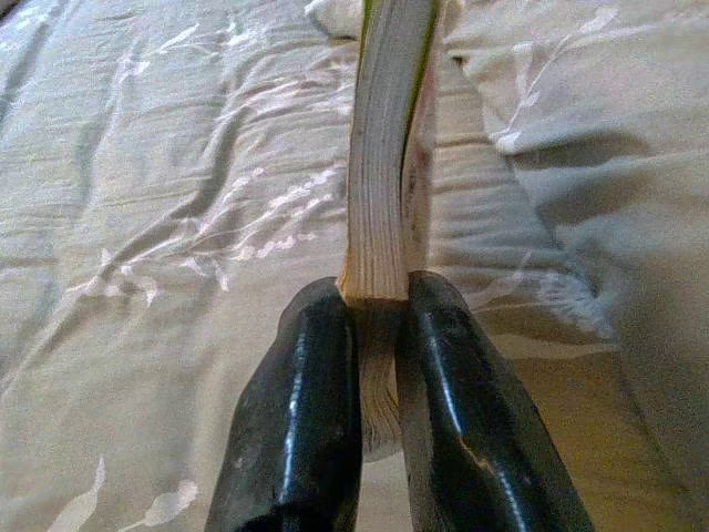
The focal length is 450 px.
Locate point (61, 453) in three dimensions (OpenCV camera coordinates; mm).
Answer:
(-165, 108, 249)

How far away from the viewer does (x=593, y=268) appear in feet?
0.77

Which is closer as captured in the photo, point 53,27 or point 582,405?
point 582,405

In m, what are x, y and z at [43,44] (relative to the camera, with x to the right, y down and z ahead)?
(-0.428, -0.306, 0.606)

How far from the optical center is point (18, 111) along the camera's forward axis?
1.664 feet

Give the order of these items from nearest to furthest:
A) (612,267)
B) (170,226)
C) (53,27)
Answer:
(612,267) < (170,226) < (53,27)

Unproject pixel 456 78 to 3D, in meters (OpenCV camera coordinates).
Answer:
(0.098, -0.173, 0.404)

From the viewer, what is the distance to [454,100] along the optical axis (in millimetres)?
386

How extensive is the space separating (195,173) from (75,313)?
153mm

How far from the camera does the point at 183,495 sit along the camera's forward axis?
0.23 metres

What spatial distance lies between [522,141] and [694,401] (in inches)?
6.95

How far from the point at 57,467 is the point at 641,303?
317mm

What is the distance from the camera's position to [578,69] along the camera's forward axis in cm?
25.5

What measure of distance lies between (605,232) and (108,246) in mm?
352

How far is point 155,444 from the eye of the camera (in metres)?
0.24

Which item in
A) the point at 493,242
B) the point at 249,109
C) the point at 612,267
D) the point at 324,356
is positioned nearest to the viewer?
the point at 324,356

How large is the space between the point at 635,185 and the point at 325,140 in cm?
25.5

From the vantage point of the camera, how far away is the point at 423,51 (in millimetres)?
73

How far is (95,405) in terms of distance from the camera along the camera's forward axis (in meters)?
0.27

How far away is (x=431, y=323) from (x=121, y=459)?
24.2cm

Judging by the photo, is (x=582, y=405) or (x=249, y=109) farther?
(x=249, y=109)

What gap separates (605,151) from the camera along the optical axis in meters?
0.22

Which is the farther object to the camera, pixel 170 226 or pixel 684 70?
pixel 170 226
